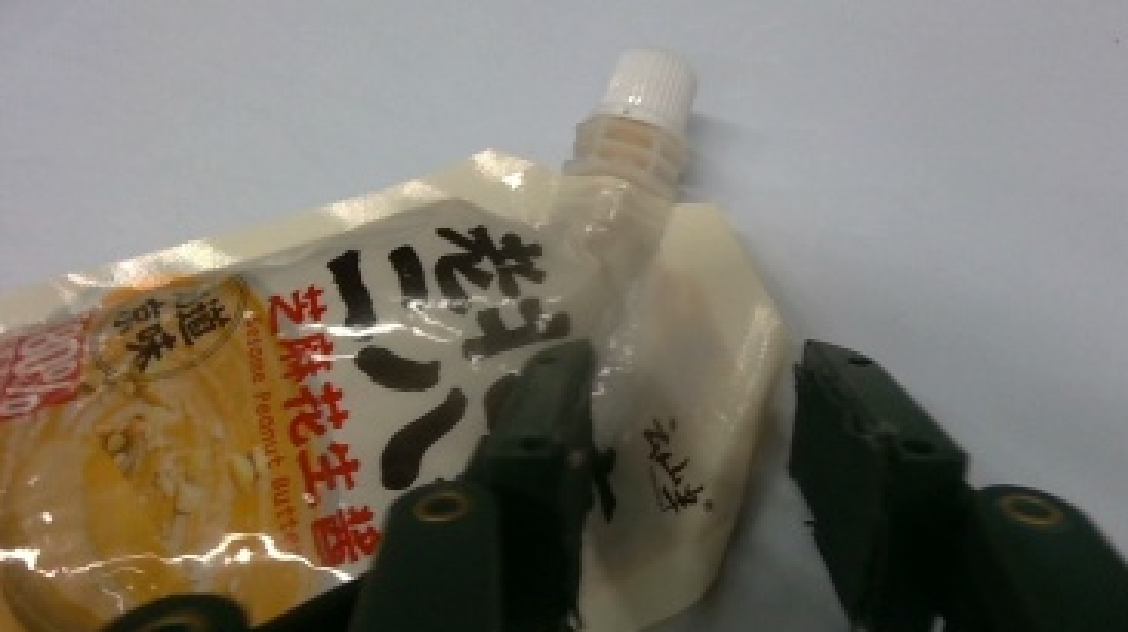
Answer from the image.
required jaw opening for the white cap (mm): 17
